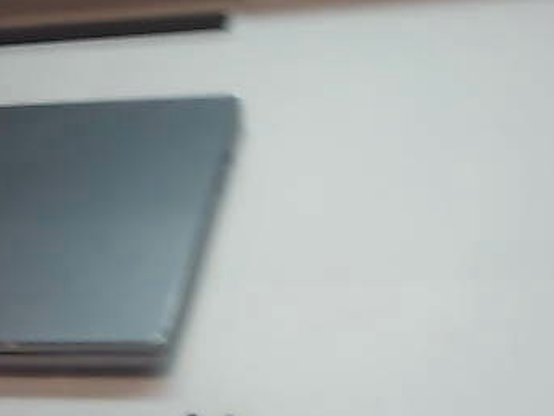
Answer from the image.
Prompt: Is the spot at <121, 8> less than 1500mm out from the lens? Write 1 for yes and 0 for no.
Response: 1

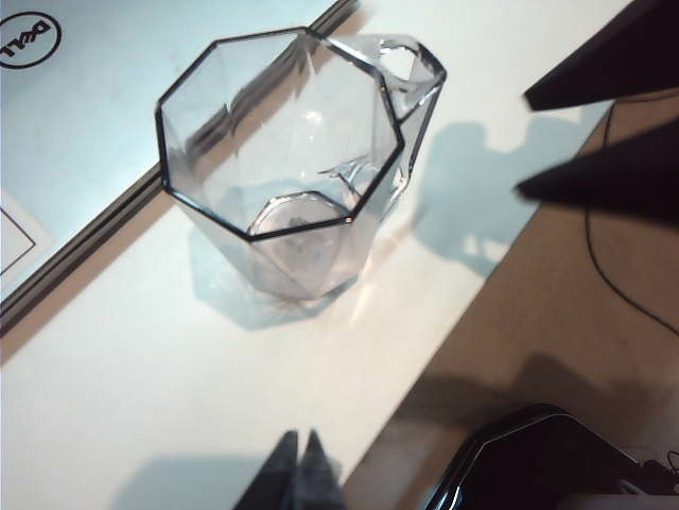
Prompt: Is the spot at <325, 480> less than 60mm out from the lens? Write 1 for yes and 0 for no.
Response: 0

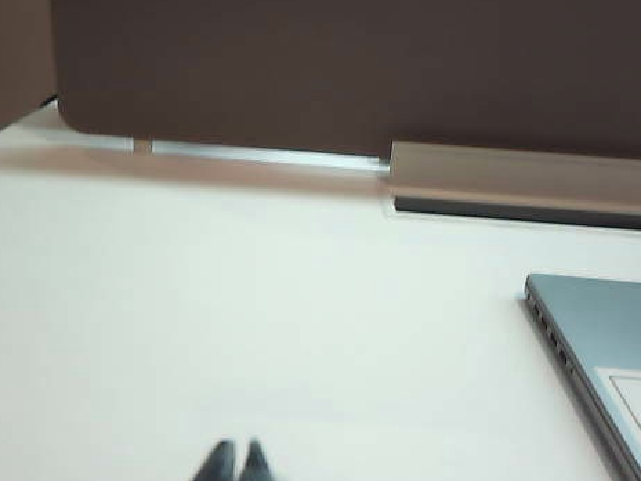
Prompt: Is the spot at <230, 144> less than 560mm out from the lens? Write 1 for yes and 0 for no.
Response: 0

